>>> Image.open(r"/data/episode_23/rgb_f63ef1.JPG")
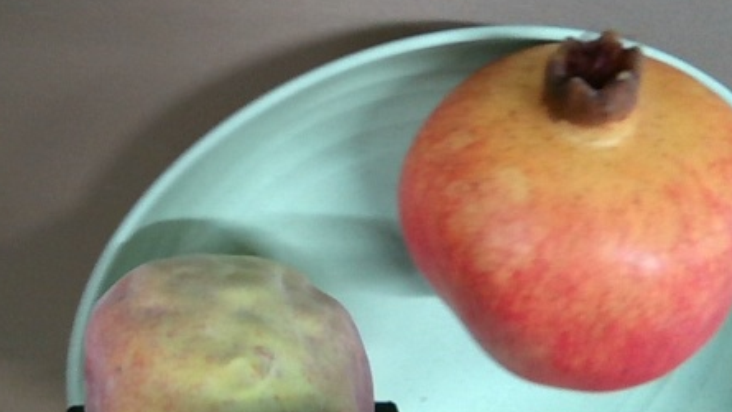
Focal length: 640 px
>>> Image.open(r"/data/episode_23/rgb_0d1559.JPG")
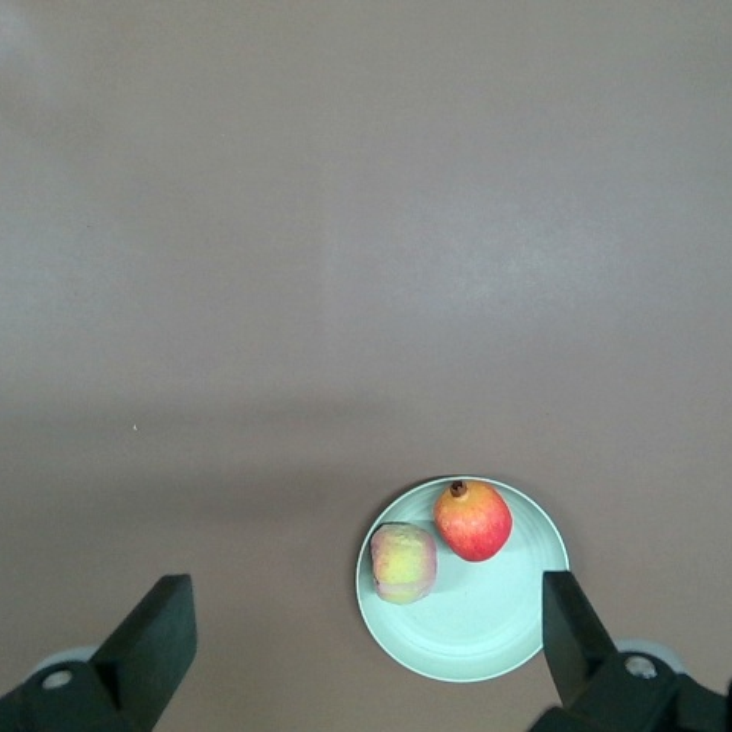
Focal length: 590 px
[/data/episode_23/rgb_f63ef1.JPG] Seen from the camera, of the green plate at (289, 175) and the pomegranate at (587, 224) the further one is the green plate.
